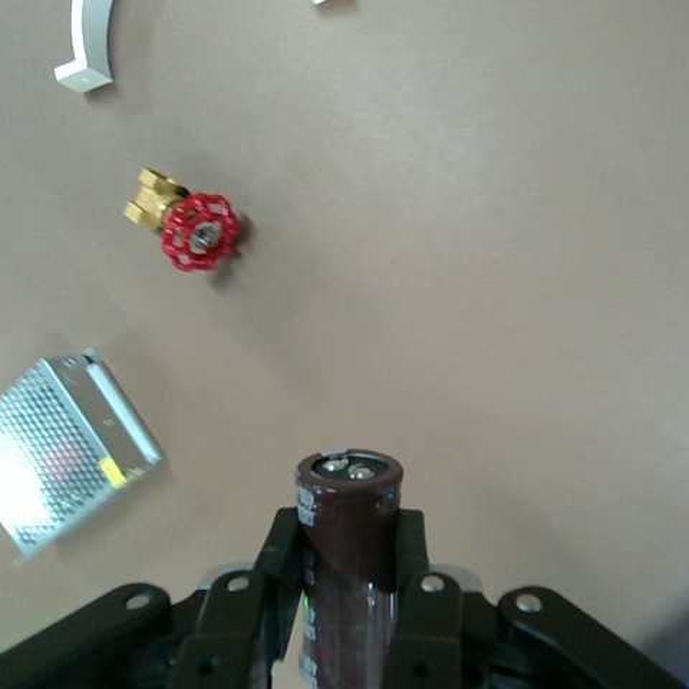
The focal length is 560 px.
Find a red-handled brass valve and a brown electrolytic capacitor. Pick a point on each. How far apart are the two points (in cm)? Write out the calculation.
Red-handled brass valve: pixel (198, 226), depth ≈ 33.0 cm
Brown electrolytic capacitor: pixel (348, 488), depth ≈ 14.3 cm
Gap in the image plane ≈ 14.9 cm
Depth gap = 33.0 - 14.3 = 18.7 cm
Total distance = √(gap in the image plane² + depth gap²) = √(14.9² + 18.7²) = 23.9 cm
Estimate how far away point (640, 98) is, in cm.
30.1
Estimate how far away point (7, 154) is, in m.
0.402
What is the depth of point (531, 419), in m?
0.333
